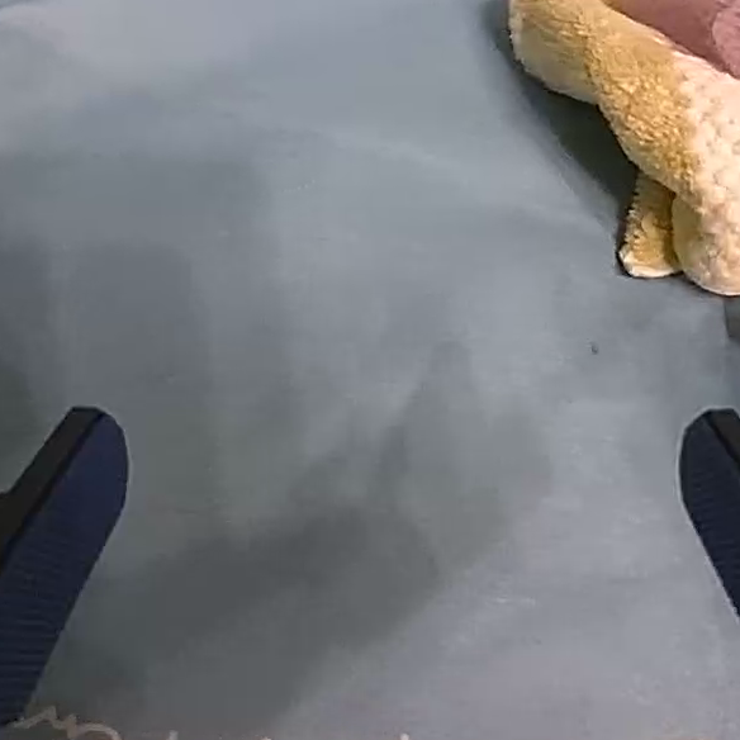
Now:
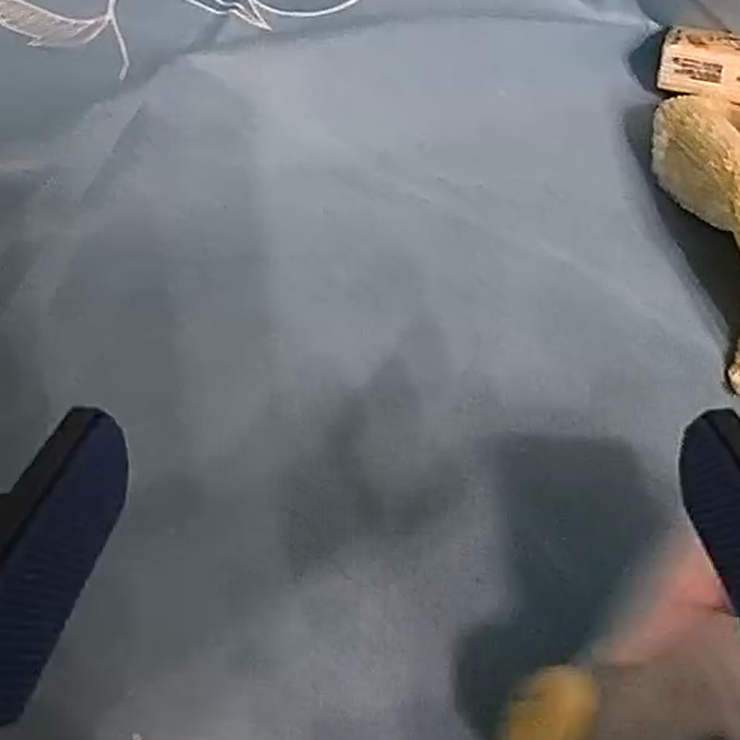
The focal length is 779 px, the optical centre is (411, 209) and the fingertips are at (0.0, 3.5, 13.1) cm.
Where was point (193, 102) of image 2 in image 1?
out of view
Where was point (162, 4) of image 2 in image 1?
out of view
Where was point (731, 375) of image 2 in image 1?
[623, 257]
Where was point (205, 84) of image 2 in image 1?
[8, 34]
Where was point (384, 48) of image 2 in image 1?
out of view
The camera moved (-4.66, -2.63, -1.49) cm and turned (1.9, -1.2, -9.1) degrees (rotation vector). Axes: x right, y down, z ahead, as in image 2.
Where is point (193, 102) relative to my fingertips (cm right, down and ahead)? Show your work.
In image 1: out of view, so can't triangulate
Depth by eye ≈ 22.8 cm
Right of the camera ≈ -6.6 cm
Down from the camera ≈ -3.3 cm
From the fingertips = (right, down, depth) - fingertips = (-6.6, -3.3, 22.8) - (0.0, 3.5, 13.1) = (-6.6, -6.8, 9.7) cm
Is that point where the fingertips would close? no
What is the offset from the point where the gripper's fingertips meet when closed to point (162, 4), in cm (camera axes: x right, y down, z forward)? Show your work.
In image 1: out of view, so can't triangulate
Depth by eye ≈ 27.0 cm
Right of the camera ≈ -9.2 cm
Down from the camera ≈ -7.6 cm
From the fingertips = (right, down, depth) - fingertips = (-9.2, -7.6, 27.0) - (0.0, 3.5, 13.1) = (-9.2, -11.1, 13.9) cm
Is that point where the fingertips would close? no
